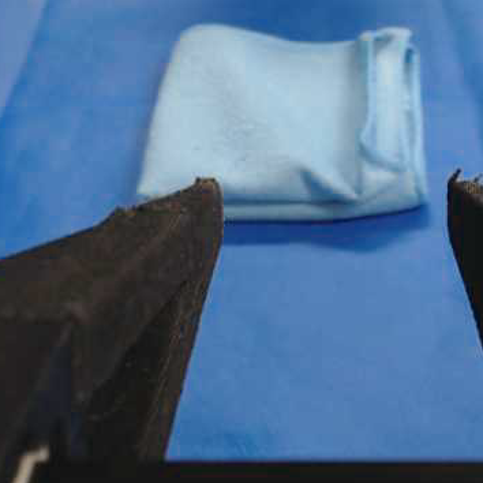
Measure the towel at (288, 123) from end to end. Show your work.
True span ≈ 14.5 cm
Edge pixels: (151, 121), (421, 125)
Apparent span = √((421 - 151)² + (125 - 121)²) = 270 px
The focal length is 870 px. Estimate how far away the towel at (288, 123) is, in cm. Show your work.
Distance from the camera = focal length × true span / apparent span = 870 × 14.5 / 270 = 46.7 cm
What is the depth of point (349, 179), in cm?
41.9
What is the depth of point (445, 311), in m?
0.39
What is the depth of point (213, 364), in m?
0.38
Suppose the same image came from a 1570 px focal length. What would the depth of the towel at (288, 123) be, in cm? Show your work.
Distance from the camera = focal length × true span / apparent span = 1570 × 14.5 / 270 = 84.3 cm
